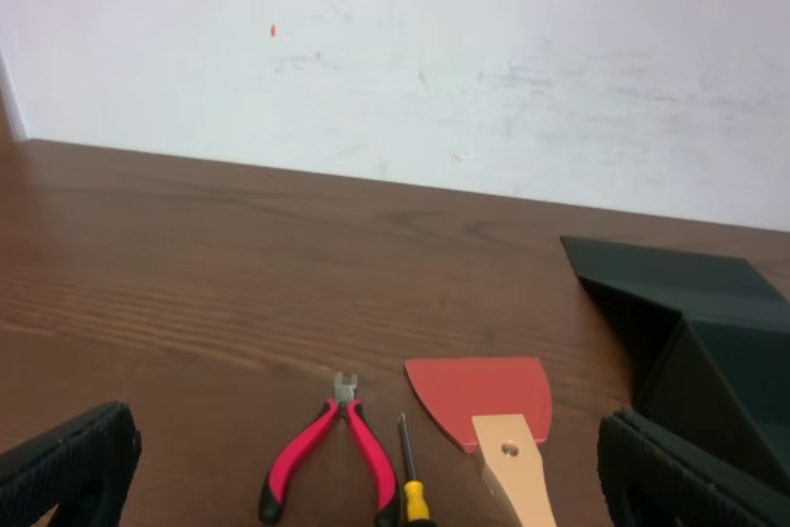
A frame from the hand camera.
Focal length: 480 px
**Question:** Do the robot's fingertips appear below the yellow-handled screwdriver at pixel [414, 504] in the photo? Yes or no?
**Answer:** No

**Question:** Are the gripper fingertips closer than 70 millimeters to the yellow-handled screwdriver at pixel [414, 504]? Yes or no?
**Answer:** No

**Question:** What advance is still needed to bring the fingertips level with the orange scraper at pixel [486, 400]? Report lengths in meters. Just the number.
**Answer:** 0.165

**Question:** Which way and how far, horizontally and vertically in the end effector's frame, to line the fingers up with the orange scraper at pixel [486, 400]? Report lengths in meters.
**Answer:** right: 0.074, down: 0.140

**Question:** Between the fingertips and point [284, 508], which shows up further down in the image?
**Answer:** Point [284, 508]

